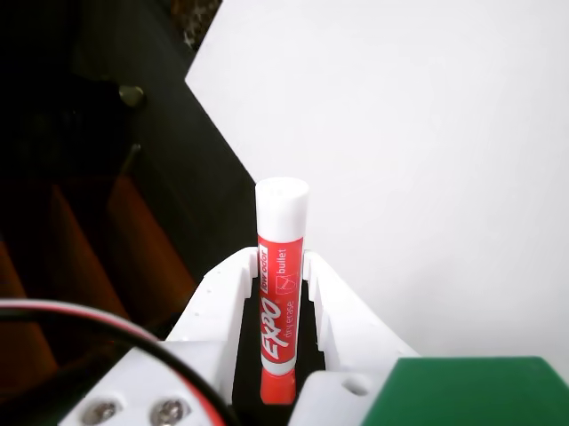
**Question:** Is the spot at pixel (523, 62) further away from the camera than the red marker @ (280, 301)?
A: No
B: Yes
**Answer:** B

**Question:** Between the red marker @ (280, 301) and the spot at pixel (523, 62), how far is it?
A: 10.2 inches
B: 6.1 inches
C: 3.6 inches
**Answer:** A

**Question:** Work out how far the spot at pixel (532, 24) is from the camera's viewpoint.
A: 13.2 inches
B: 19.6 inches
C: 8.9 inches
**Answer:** C

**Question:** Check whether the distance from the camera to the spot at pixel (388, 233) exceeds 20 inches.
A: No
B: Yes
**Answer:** A

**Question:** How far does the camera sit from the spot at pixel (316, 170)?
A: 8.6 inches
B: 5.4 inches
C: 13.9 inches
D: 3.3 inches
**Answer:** C

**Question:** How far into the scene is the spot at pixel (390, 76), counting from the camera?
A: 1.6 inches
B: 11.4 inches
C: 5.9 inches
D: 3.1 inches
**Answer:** B

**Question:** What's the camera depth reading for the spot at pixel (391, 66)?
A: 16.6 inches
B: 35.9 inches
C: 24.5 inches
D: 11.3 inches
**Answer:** D

